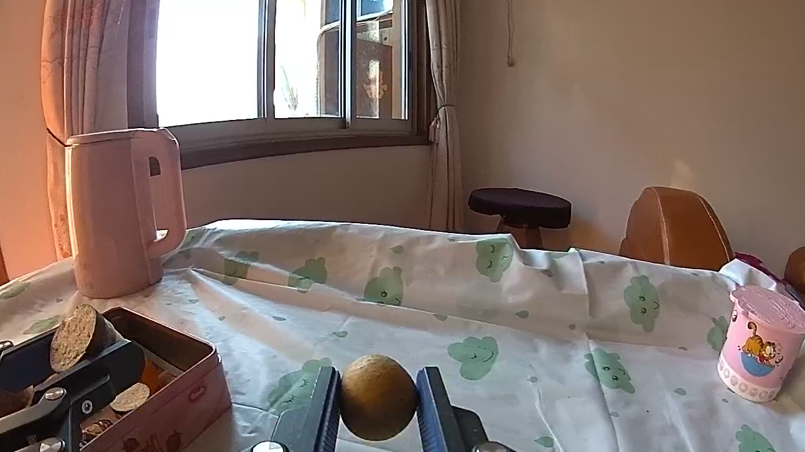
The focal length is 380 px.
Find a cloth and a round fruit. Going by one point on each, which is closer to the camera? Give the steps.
Cloth: at (526, 349), depth ≈ 32.6 cm
Round fruit: at (378, 397), depth ≈ 10.6 cm
Depths: 10.6 < 32.6
Closer to the camera: round fruit
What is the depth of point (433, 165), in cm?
234.2
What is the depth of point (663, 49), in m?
1.471
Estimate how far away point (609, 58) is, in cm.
171.0
